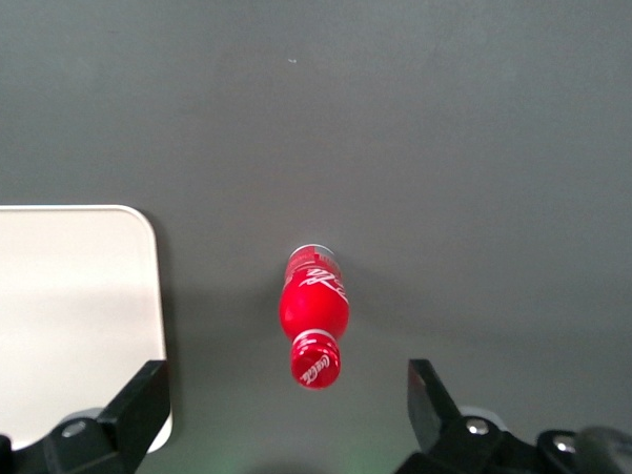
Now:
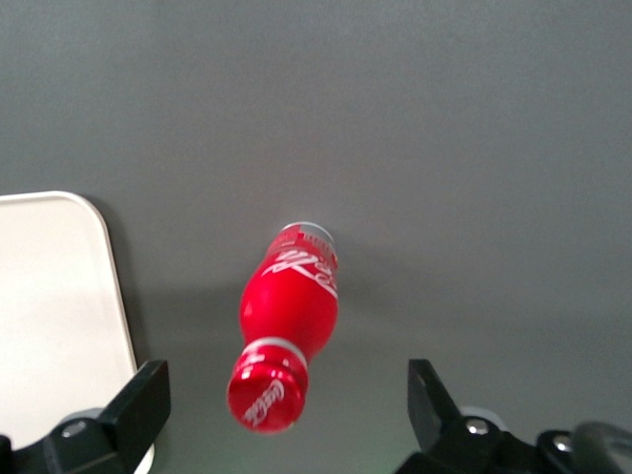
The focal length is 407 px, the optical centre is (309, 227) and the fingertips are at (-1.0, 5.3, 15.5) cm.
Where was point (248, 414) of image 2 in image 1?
[305, 376]
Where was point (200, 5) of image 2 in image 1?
[251, 72]
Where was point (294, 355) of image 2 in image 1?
[332, 340]
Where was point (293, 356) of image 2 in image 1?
[332, 341]
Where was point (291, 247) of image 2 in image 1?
[314, 265]
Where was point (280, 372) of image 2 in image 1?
[326, 350]
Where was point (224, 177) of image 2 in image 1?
[255, 204]
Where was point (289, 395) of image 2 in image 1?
[332, 365]
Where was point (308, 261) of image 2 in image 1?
[330, 277]
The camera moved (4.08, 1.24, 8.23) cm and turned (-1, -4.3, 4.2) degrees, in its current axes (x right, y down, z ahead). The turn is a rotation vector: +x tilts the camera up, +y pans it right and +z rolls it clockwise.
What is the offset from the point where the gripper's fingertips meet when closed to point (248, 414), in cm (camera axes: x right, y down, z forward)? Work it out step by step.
Same point in image 1: (305, 376)
Lens distortion: small
Without the rotation = (305, 376) rotated by (1, 4.3, -4.2) degrees = (346, 367)
Disparity in x = 346 − 248 = 98 px
Pixels from centre = 346 − 309 = 37 px
Depth = (focal length × move right − pixels from centre × move ahead) ÷ disparity = (407 × 4.08 − 37 × 8.23) ÷ 98 = (1660.56 − 304.51) ÷ 98 = 1356.05 ÷ 98 = 13.8 cm
Right of the camera = (x − centre x) × depth ÷ focal length = (248 − 309) × 13.8 ÷ 407 = -2.1 cm
Down from the camera = (y − centre y) × depth ÷ focal length = (414 − 227) × 13.8 ÷ 407 = 6.3 cm
From the fingertips = (right, down, depth) − fingertips = (-2.1, 6.3, 13.8) − (-1.0, 5.3, 15.5) = (-1.1, 1.0, -1.7) cm
If I closed now, would that point be between the fingertips? yes
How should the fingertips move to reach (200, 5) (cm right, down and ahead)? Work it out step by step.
Same point in image 1: (251, 72)
Lens distortion: small
Without the rotation = (251, 72) rotated by (1, 4.3, -4.2) degrees = (270, 69)
Disparity in x = 270 − 200 = 70 px
Pixels from centre = 270 − 309 = -39 px
Depth = (focal length × move right − pixels from centre × move ahead) ÷ disparity = (407 × 4.08 − (-39) × 8.23) ÷ 70 = (1660.56 − (-320.97)) ÷ 70 = 1981.53 ÷ 70 = 28.3 cm
Right of the camera ≈ -7.7 cm
Down from the camera ≈ -15.6 cm
From the fingertips = (right, down, depth) − fingertips = (-7.7, -15.6, 28.3) − (-1.0, 5.3, 15.5) = (-6.7, -20.9, 12.8) cm
If I closed now, would that point be between the fingertips? no
